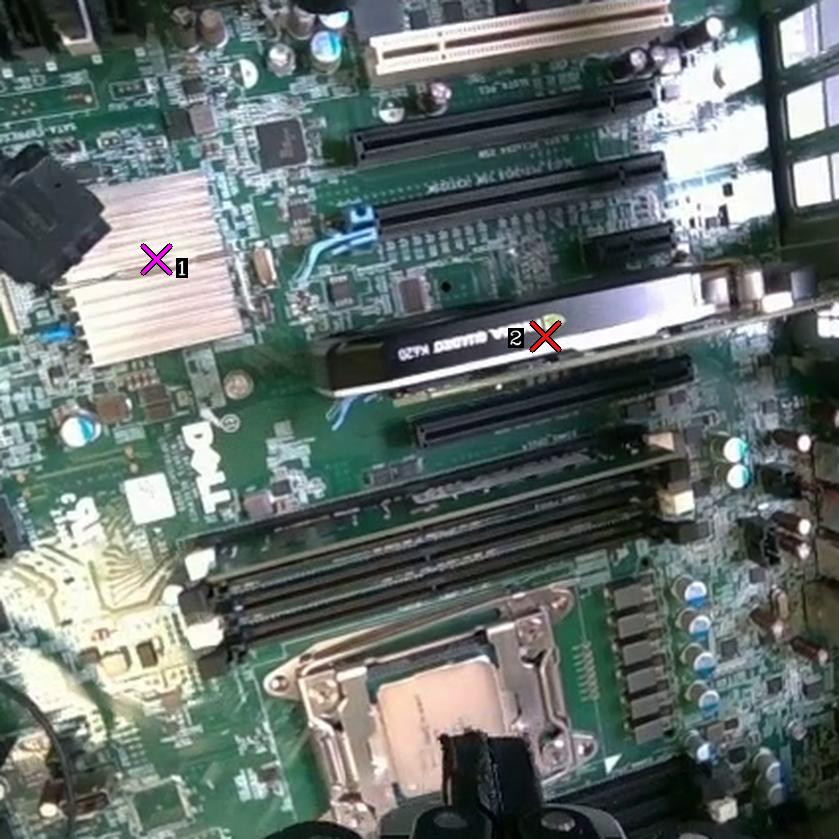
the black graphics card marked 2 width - 14 mm
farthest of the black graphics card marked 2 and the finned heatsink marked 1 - the finned heatsink
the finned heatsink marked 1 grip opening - 41 mm
